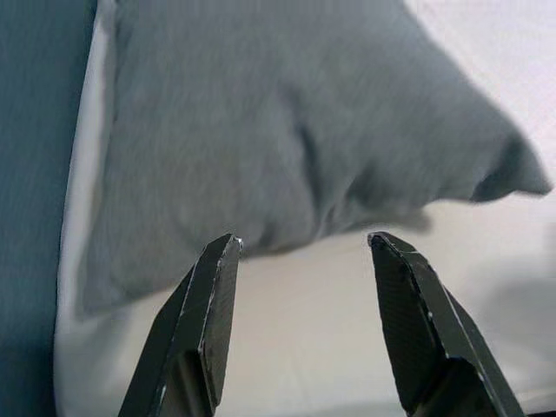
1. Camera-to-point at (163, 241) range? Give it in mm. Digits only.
186
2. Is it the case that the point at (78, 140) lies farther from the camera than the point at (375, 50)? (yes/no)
yes
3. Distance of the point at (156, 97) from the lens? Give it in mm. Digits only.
208
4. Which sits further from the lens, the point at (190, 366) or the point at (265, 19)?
point at (265, 19)
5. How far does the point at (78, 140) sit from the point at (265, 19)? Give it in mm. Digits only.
220
